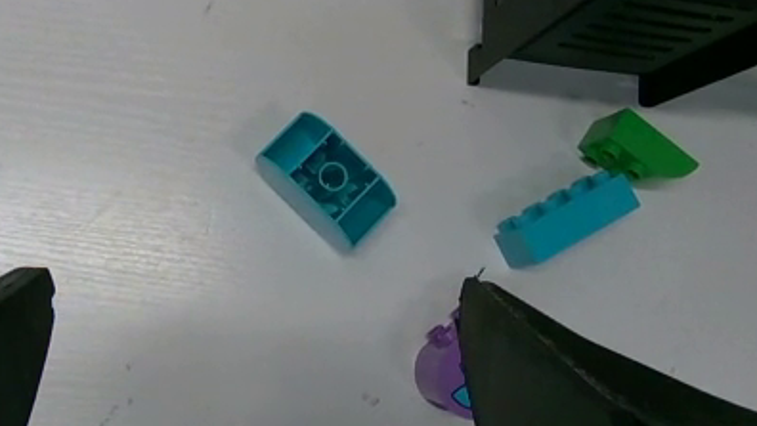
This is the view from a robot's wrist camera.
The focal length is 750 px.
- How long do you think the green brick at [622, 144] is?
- 45 mm
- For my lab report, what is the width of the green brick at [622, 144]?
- 26 mm
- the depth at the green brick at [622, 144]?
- 373 mm
